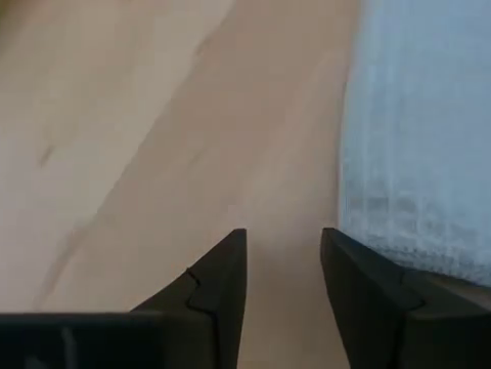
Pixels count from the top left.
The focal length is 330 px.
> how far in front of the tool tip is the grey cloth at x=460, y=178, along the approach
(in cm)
1.4 centimeters
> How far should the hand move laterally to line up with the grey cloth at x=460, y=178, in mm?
Right by 62 millimeters
